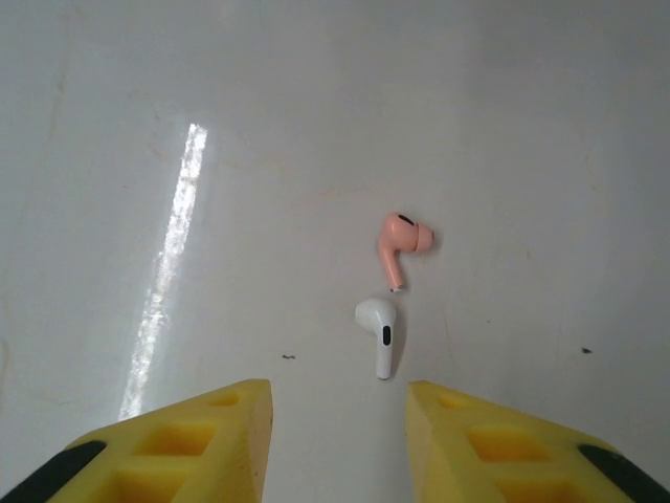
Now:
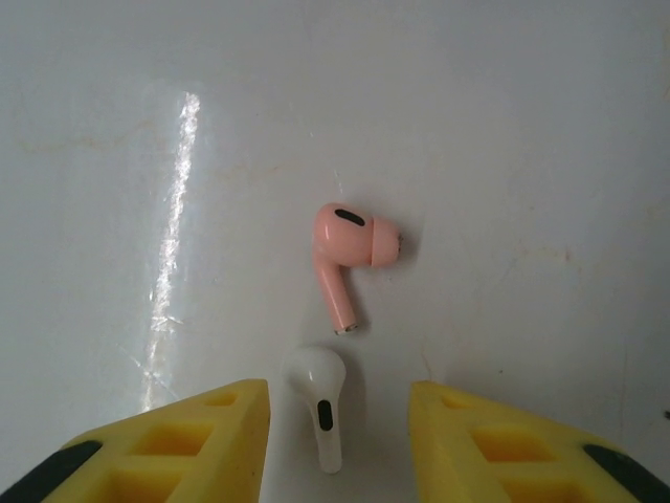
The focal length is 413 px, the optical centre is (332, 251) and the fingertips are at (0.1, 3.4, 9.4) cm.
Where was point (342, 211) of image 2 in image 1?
[402, 216]
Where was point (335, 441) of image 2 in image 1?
[388, 356]
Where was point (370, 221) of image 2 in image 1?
[416, 224]
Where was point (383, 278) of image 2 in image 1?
[419, 260]
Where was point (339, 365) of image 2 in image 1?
[392, 309]
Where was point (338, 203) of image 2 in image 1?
[398, 212]
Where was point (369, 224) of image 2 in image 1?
[416, 225]
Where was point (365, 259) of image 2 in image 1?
[414, 245]
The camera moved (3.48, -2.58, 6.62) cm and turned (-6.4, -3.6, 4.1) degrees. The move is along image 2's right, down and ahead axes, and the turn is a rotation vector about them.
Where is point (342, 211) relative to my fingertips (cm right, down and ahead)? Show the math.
Match in image 1: (402, 216)
Lens distortion: small
With the camera's turn undone = (402, 216) rotated by (6.4, 3.6, -4.1) degrees = (426, 162)
Shift in x = 426 − 342 = 84 px
Pixels from centre = 426 − 332 = 94 px
Depth = (focal length × move right − pixels from centre × move ahead) ÷ shift = (413 × 3.48 − 94 × 6.62) ÷ 84 = (1437.24 − 622.28) ÷ 84 = 814.96 ÷ 84 = 9.7 cm
Right of the camera = (x − centre x) × depth ÷ focal length = (342 − 332) × 9.7 ÷ 413 = 0.2 cm
Down from the camera = (y − centre y) × depth ÷ focal length = (211 − 251) × 9.7 ÷ 413 = -0.9 cm
Offset = (right, down, depth) − fingertips = (0.2, -0.9, 9.7) − (0.1, 3.4, 9.4) = (0.1, -4.3, 0.3) cm
Would the fingertips close on that exact spot? no
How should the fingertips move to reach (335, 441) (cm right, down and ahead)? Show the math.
Match in image 1: (388, 356)
Lens distortion: small
With the camera's turn undone = (388, 356) rotated by (6.4, 3.6, -4.1) degrees = (419, 304)
Shift in y = 304 − 441 = -137 px
Pixels from centre = 304 − 251 = 53 px
Depth = (focal length × move down − pixels from centre × move ahead) ÷ shift = (413 × (-2.58) − 53 × 6.62) ÷ (-137) = (-1065.54 − 350.86) ÷ (-137) = -1416.4 ÷ (-137) = 10.3 cm
Right of the camera = (x − centre x) × depth ÷ focal length = (335 − 332) × 10.3 ÷ 413 = 0.1 cm
Down from the camera = (y − centre y) × depth ÷ focal length = (441 − 251) × 10.3 ÷ 413 = 4.7 cm
Offset = (right, down, depth) − fingertips = (0.1, 4.7, 10.3) − (0.1, 3.4, 9.4) = (0.0, 1.3, 0.9) cm
Would the fingertips close on that exact spot? maybe
